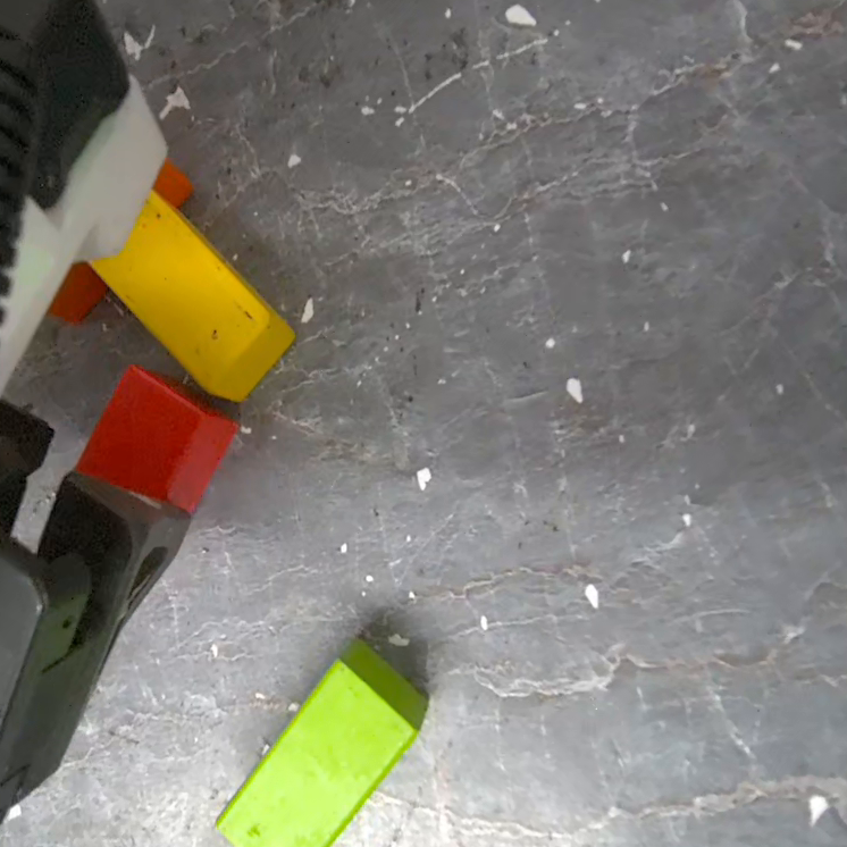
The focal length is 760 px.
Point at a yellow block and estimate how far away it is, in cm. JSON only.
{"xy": [174, 283], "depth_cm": 22.3}
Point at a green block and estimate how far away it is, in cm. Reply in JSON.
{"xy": [333, 756], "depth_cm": 21.2}
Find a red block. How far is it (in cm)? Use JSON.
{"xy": [159, 444], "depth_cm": 22.3}
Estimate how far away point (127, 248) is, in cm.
22.5
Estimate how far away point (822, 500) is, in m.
0.21
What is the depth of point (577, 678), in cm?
22.6
